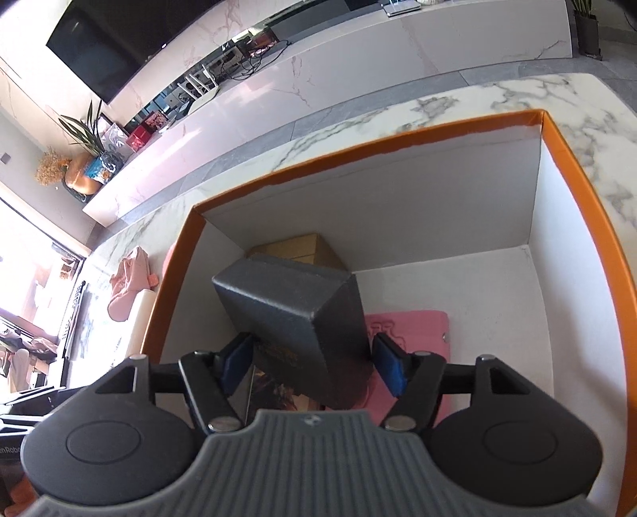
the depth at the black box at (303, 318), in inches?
approximately 4.0 in
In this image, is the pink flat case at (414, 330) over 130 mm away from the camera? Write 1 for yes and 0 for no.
1
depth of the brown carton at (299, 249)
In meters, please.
approximately 0.197 m
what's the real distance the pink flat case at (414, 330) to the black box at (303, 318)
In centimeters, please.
approximately 10.0 cm
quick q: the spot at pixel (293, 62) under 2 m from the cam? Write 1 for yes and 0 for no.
1
